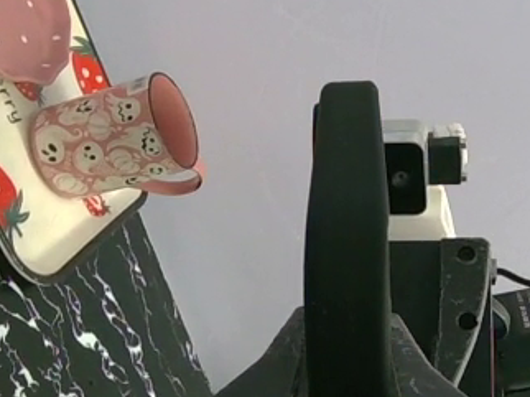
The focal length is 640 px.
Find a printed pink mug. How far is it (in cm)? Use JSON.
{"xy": [125, 135], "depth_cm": 52.8}
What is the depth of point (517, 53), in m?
0.70
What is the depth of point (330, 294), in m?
0.09
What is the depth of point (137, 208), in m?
0.68
